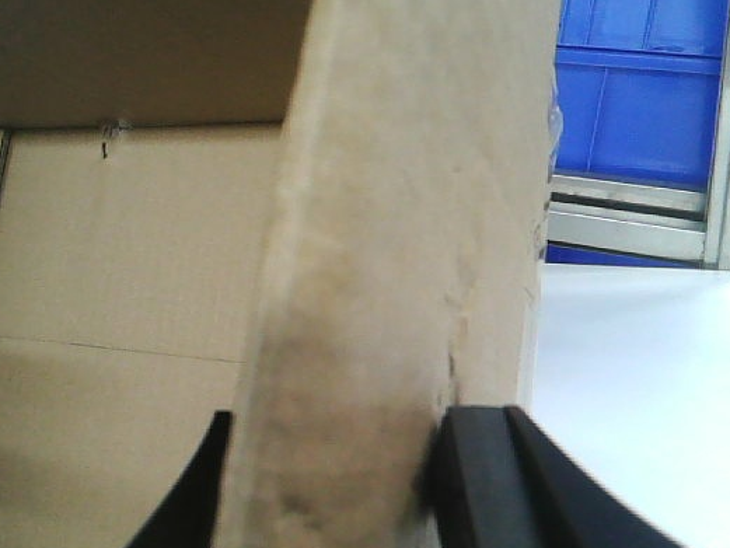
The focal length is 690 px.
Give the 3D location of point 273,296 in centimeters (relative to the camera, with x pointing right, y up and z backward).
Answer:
(-0.9, -0.2, -7.1)

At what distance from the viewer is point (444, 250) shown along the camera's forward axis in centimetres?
11.7

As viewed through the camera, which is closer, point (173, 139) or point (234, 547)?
point (234, 547)

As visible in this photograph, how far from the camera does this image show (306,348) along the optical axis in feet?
0.24

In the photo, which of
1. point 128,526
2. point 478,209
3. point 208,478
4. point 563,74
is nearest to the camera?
point 208,478

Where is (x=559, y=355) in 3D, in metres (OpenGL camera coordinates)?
(0.195, -0.082, -0.697)

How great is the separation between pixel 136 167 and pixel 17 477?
181 millimetres

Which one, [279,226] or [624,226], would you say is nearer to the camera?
[279,226]

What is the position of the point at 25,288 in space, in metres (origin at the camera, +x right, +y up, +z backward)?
(-0.197, -0.008, -0.403)

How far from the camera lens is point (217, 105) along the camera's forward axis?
13.94 inches

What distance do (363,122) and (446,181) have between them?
3.5cm

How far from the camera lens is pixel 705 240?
78.9 centimetres

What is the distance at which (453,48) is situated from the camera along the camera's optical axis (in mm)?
111

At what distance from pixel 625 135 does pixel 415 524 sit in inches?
30.34

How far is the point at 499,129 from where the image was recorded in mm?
150

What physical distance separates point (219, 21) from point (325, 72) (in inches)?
9.02

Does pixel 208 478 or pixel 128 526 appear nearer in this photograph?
pixel 208 478

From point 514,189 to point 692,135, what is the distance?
0.69 metres

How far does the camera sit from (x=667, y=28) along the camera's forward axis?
2.448ft

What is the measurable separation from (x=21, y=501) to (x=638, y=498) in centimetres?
43.3

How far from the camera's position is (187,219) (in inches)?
14.80

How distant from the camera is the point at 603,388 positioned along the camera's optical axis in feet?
2.13

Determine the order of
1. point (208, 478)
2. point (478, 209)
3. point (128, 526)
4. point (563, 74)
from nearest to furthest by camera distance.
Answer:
point (208, 478)
point (478, 209)
point (128, 526)
point (563, 74)
